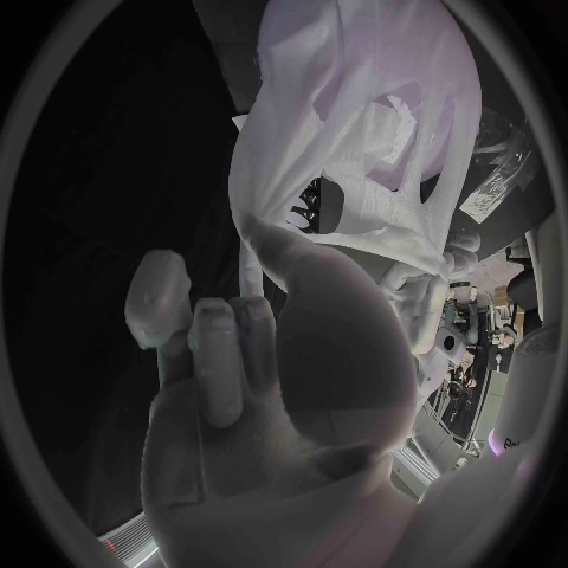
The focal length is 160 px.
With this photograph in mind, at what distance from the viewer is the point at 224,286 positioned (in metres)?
0.919
